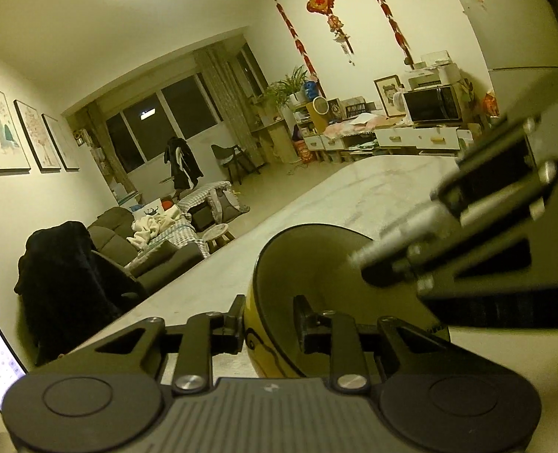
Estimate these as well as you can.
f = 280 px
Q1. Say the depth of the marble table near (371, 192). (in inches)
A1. That's 15.5 inches.

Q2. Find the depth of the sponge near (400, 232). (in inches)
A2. The depth is 5.1 inches.

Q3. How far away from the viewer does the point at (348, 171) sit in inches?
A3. 20.0 inches from the camera.

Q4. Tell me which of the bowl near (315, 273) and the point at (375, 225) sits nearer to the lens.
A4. The bowl near (315, 273) is closer to the camera.

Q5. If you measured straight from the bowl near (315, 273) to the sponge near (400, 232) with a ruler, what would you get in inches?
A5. They're about 2.3 inches apart.

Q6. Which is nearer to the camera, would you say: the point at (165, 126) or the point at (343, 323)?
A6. The point at (343, 323).

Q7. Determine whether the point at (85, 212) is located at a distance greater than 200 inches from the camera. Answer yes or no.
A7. No.

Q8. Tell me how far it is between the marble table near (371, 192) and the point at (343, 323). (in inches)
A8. They're about 12.9 inches apart.

